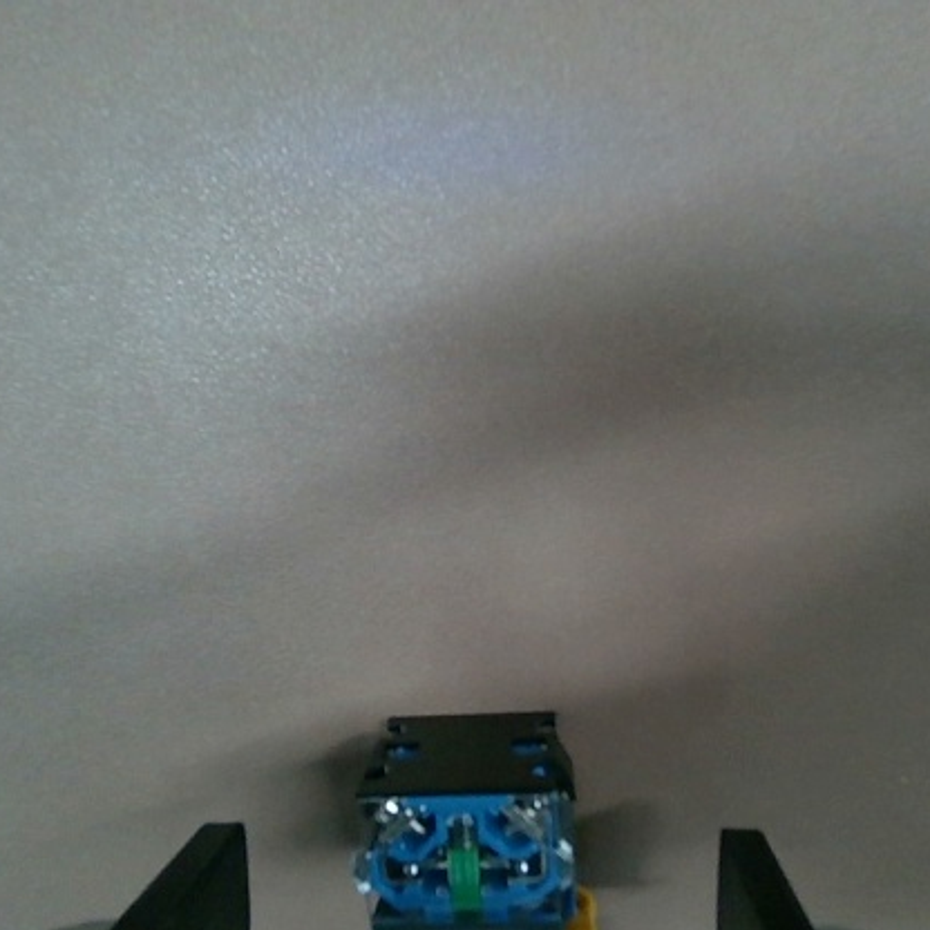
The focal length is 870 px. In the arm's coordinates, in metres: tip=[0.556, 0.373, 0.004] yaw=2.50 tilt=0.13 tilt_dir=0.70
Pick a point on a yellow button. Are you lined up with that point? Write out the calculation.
Yellow button: at (470, 859)
Spot straight below the gripper: (491, 854)
Offset right in the image ≈ -0.001 m
Offset up in the image ≈ 0.015 m
Image right, in the arm's axes = (cos(yaw), sin(yaw)) = (cos(2.50), sin(2.50)) = (-0.801, 0.598)
Image up, in the arm's axes = (-sin(yaw), cos(yaw)) = (-0.598, -0.801)
Move = offset right × image right + offset up × image up = -0.001 × (-0.801, 0.598) + 0.015 × (-0.598, -0.801) = (-0.008, -0.013) m
Target = tip + move = (0.556, 0.373) + (-0.008, -0.013) = (0.548, 0.360) m
Length of the move = √((-0.008)² + (-0.013)²) = 0.015 m
Lined up (within 0.02 m)? 0.015 < 0.02, so yes
